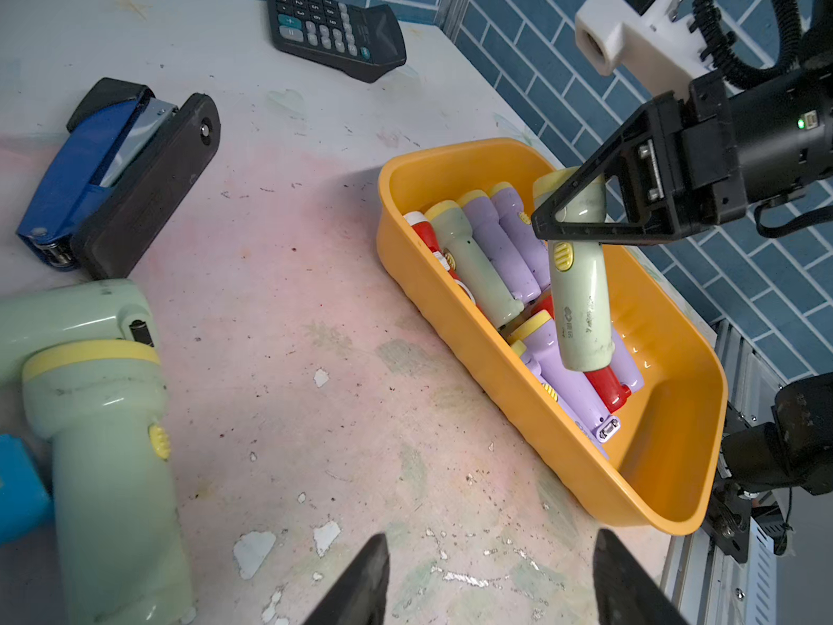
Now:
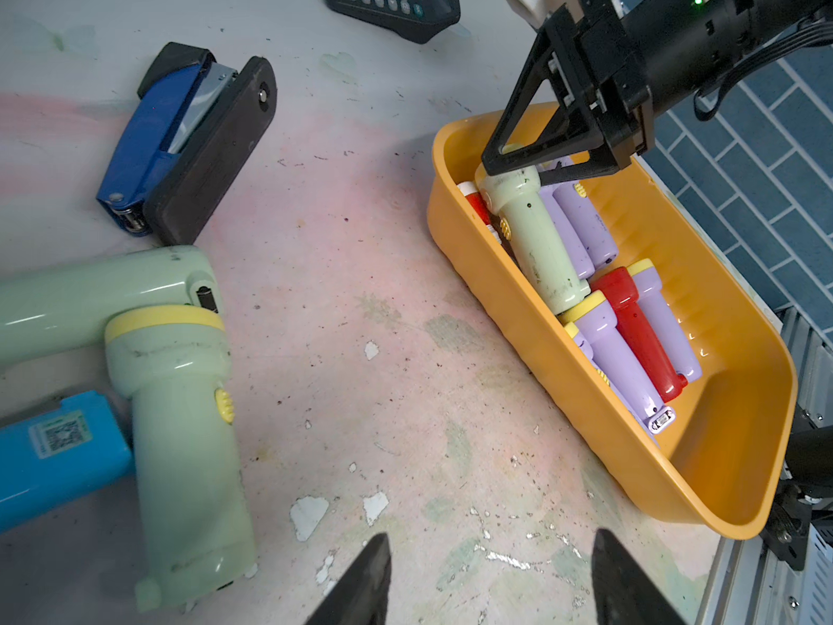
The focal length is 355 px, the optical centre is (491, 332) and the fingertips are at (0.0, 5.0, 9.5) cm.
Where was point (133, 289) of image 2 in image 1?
[57, 325]
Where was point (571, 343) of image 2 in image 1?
[518, 361]
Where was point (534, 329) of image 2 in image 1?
[483, 350]
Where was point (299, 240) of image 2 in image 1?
[243, 271]
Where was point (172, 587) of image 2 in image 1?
out of view
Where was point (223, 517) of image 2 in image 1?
[158, 560]
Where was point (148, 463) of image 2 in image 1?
[70, 508]
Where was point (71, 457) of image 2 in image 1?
out of view
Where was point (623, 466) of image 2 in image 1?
[574, 476]
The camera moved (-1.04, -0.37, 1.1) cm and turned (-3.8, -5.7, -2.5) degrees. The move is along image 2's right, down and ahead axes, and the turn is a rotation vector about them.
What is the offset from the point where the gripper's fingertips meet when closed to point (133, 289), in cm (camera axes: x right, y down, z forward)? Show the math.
In image 1: (57, 325)
Lens distortion: small
Without the rotation = (57, 325) rotated by (3.8, 5.7, 2.5) degrees = (135, 287)
Disparity in x = 135 - 133 = 2 px, too small to triangulate
Depth ≈ 17.1 cm
Right of the camera = (x - centre x) × depth / focal length = (133 - 491) × 17.1 / 355 = -17.2 cm
Down from the camera = (y - centre y) × depth / focal length = (289 - 332) × 17.1 / 355 = -2.1 cm
Offset = (right, down, depth) - fingertips = (-17.2, -2.1, 17.1) - (0.0, 5.0, 9.5) = (-17.2, -7.1, 7.6) cm
Between the fingers? no
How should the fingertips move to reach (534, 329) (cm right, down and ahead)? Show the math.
In image 1: (483, 350)
Lens distortion: small
Without the rotation = (483, 350) rotated by (3.8, 5.7, 2.5) degrees = (518, 327)
Disparity in x = 518 - 534 = -16 px
Pixels from centre = 518 - 491 = 27 px
Depth = (focal length × move right - pixels from centre × move ahead) / disparity = (355 × (-1.04) - 27 × 1.1) / (-16) = (-369.2 - 29.7) / (-16) = -398.9 / (-16) = 24.9 cm
Right of the camera = (x - centre x) × depth / focal length = (534 - 491) × 24.9 / 355 = 3.0 cm
Down from the camera = (y - centre y) × depth / focal length = (329 - 332) × 24.9 / 355 = -0.2 cm
Offset = (right, down, depth) - fingertips = (3.0, -0.2, 24.9) - (0.0, 5.0, 9.5) = (3.0, -5.2, 15.4) cm
Between the fingers? no
